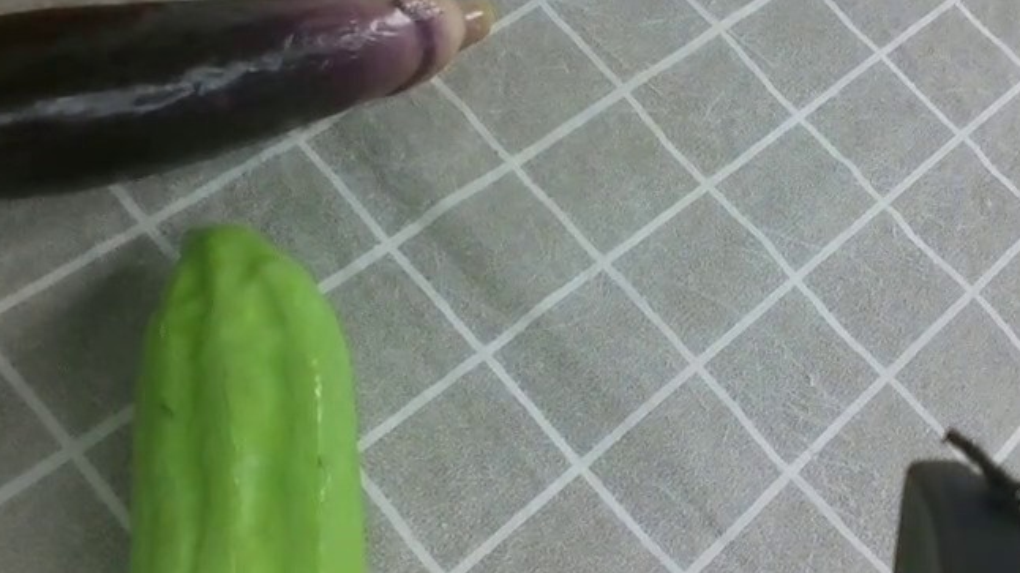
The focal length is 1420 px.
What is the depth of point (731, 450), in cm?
39.1
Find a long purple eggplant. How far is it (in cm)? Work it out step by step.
Position in the image: (75, 97)
Edges: (179, 2), (196, 160)
Apparent size = √((196 − 179)² + (160 − 2)²) = 159 px
Physical size ≈ 3.9 cm
Depth = focal length × physical size ÷ apparent size = 1420 × 3.9 ÷ 159 = 34.8 cm
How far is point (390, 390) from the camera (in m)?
0.363
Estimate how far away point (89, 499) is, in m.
0.321
